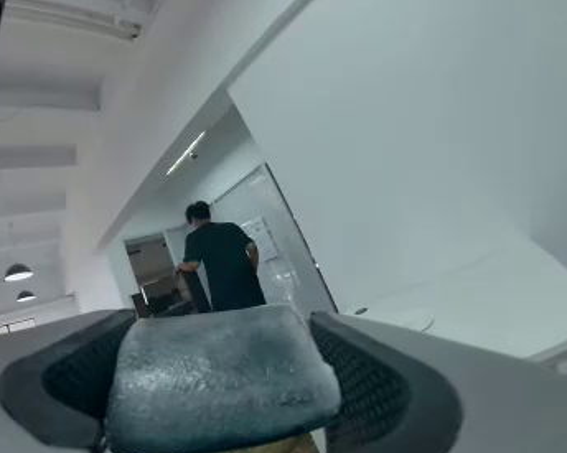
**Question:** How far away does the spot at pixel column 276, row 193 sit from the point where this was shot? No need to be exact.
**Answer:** Approximately 3.8m.

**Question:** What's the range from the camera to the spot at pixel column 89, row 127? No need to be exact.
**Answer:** Approximately 2.6m.

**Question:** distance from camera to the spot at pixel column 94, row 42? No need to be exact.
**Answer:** Approximately 1.6m.

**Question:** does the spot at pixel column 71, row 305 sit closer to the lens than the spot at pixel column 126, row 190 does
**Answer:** No.

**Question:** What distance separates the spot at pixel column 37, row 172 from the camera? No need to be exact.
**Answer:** Approximately 2.7m.

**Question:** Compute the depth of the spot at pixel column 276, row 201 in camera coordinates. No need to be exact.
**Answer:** Approximately 3.9m.

